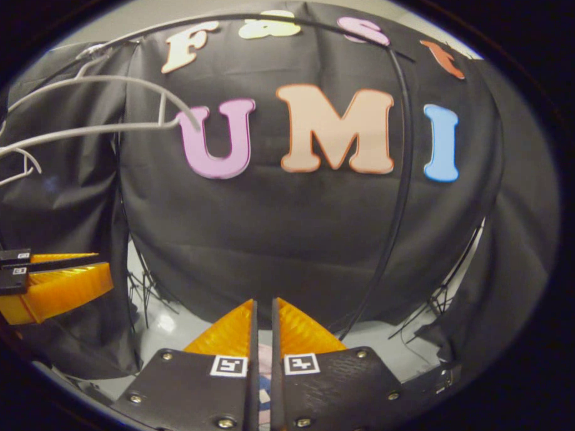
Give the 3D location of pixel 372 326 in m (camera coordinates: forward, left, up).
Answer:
(1.100, -0.631, -0.869)

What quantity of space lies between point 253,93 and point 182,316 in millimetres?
1222

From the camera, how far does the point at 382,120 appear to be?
0.473m

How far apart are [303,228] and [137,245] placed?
0.725 meters

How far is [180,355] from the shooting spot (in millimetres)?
54

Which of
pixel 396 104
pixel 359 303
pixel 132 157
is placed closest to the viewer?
pixel 396 104

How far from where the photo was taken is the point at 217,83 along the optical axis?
483 millimetres

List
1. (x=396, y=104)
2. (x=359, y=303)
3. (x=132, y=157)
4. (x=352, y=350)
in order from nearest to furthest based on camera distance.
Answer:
(x=352, y=350) → (x=396, y=104) → (x=132, y=157) → (x=359, y=303)

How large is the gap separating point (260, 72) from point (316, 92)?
0.624ft

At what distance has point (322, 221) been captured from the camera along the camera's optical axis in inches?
24.16

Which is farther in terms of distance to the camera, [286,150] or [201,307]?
[201,307]

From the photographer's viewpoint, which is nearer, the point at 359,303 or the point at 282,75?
the point at 282,75

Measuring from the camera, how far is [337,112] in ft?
1.587

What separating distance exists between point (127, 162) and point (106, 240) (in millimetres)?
366

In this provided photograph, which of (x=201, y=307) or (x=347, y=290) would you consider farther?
(x=201, y=307)

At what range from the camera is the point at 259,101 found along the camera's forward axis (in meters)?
0.497

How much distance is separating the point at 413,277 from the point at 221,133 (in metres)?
0.977

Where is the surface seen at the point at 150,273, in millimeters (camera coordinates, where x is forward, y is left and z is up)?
(749, 645, -319)

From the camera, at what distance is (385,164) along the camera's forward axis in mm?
536

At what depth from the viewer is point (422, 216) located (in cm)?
57.6

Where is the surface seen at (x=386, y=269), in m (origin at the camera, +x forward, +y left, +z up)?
(0.663, -0.381, -0.225)

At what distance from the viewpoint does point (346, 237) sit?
2.046ft

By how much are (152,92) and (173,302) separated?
3.955 ft
